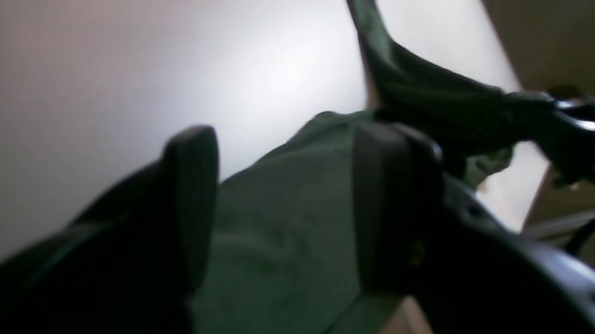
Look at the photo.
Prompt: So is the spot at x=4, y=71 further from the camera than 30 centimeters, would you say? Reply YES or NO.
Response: NO

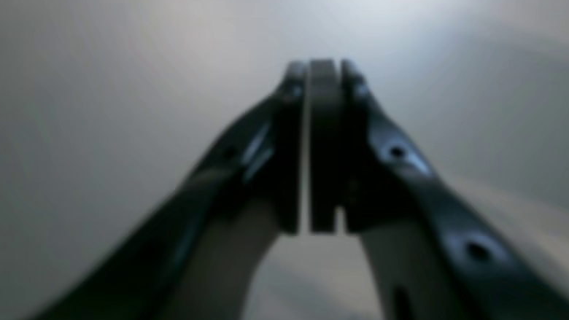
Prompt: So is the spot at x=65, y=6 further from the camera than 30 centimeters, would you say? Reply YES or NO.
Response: NO

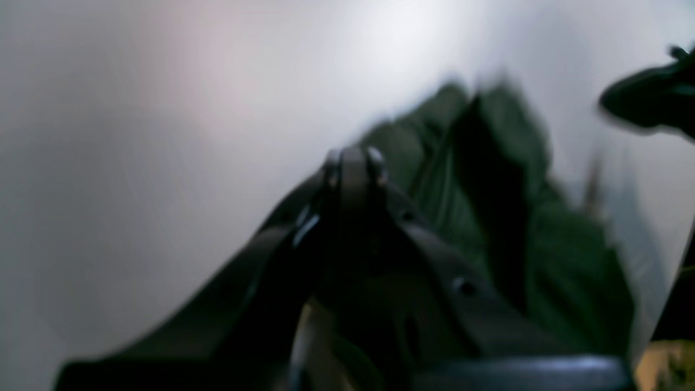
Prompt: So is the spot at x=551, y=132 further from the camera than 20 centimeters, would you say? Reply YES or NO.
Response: YES

